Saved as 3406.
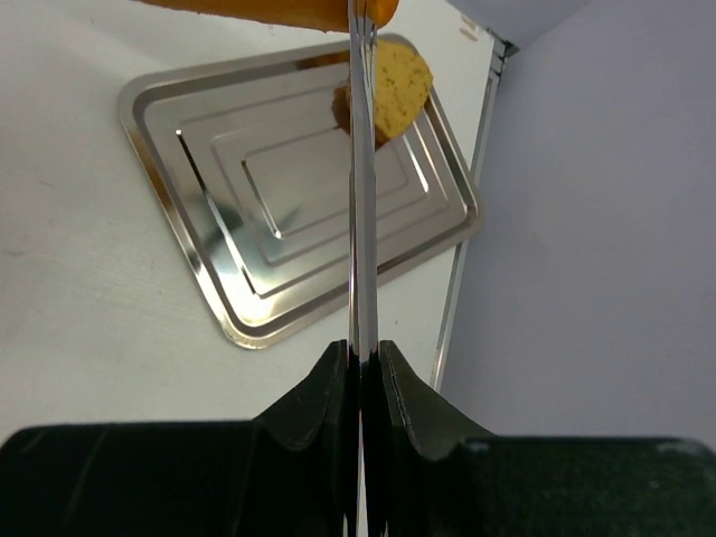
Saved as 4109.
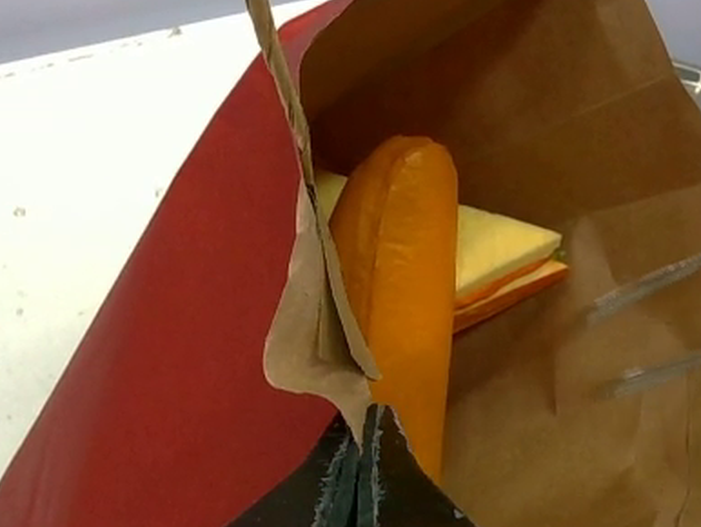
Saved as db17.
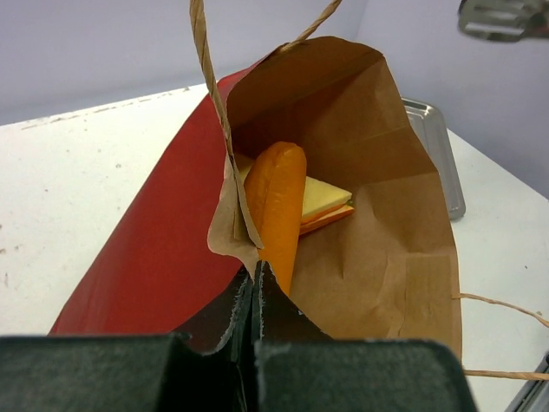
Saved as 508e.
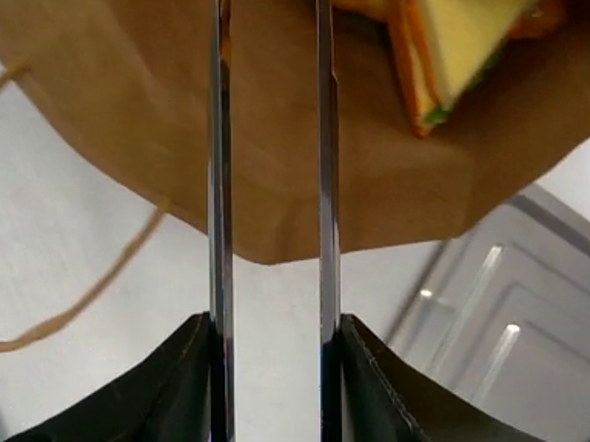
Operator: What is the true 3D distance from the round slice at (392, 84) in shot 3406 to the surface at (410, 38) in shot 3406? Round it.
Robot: 11 cm
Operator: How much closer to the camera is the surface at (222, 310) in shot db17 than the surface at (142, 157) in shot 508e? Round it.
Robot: 15 cm
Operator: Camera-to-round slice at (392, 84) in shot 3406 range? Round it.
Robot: 48 cm
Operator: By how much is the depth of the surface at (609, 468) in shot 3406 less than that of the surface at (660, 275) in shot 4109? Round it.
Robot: 28 cm
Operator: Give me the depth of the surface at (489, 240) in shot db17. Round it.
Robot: 52 cm
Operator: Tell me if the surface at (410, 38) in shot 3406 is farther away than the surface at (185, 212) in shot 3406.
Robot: yes
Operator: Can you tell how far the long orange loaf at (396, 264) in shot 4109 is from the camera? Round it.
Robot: 27 cm
